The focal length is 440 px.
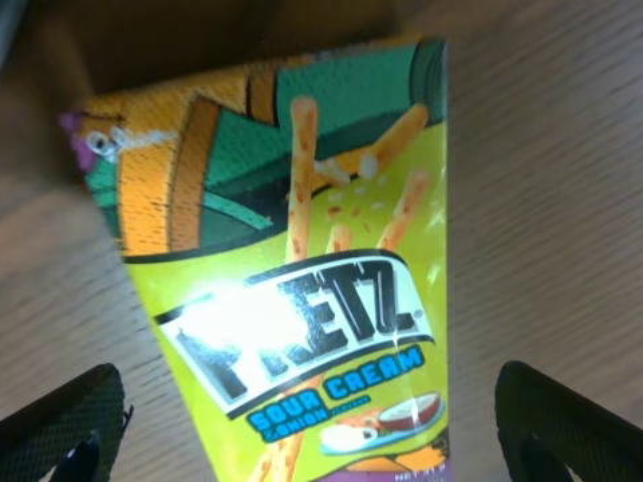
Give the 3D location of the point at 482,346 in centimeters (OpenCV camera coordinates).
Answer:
(6.2, 4.0, 16.9)

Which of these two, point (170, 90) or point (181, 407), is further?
point (181, 407)

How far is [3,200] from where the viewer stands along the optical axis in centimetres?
11.0

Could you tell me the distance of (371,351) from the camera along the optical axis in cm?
12.0

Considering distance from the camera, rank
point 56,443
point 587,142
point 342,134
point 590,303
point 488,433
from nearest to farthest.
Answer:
point 56,443
point 342,134
point 587,142
point 590,303
point 488,433

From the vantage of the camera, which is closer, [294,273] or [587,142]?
[294,273]

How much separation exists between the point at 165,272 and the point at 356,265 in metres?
0.05

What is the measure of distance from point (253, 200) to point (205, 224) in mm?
12

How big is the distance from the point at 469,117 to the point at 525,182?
3.1cm

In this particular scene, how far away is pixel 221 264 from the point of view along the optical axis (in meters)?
0.10

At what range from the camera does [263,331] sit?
0.11 meters

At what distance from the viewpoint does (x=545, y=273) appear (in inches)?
6.24

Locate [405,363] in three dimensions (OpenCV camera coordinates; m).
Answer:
(0.024, 0.035, 0.125)

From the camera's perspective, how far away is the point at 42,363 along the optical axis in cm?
13.5

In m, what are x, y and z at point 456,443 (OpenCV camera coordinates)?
(0.059, 0.089, 0.193)

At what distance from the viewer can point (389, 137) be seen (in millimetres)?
97

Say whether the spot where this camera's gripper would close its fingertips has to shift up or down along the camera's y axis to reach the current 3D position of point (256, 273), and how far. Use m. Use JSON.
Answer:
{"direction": "up", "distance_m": 0.027}

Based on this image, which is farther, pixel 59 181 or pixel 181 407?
pixel 181 407

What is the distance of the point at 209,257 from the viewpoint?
10.1 cm

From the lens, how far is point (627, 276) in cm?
16.7

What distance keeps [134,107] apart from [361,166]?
5.0cm

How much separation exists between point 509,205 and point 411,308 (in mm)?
53

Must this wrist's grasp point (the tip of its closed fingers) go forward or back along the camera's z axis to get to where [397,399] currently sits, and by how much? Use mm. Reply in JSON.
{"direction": "forward", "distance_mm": 36}

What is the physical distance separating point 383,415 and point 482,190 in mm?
76

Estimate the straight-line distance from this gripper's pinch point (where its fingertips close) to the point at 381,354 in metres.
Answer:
0.03

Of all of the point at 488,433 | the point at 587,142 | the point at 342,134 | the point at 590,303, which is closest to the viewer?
the point at 342,134

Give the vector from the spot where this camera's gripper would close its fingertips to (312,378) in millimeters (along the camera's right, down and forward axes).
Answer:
(2, 4, 26)
